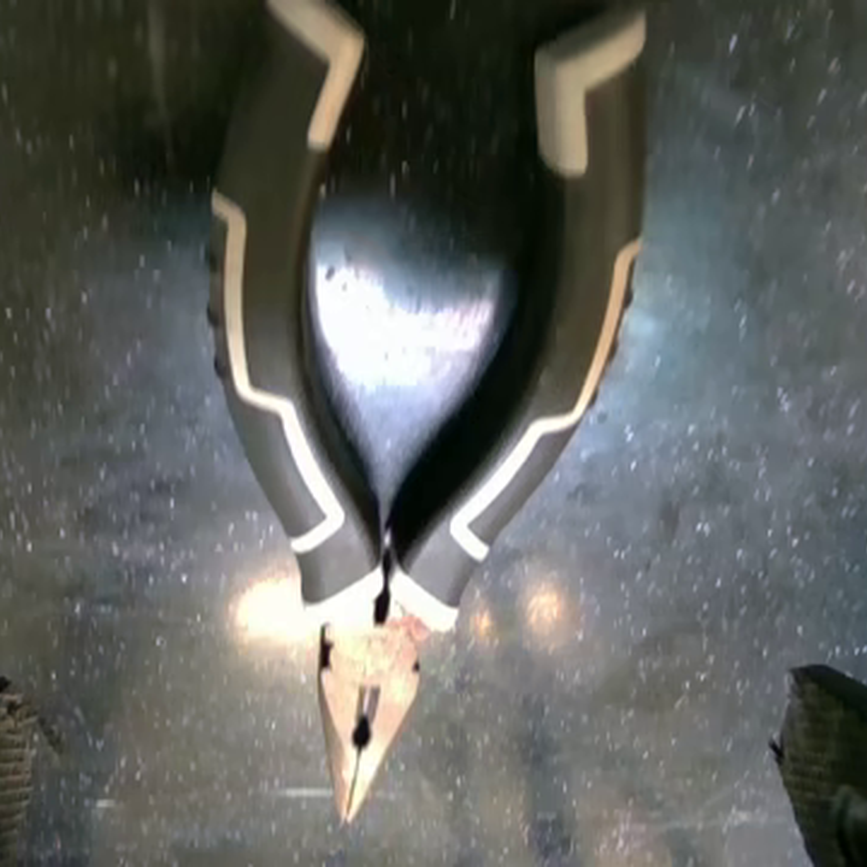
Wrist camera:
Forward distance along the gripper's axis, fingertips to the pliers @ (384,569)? About 44 mm along the axis.
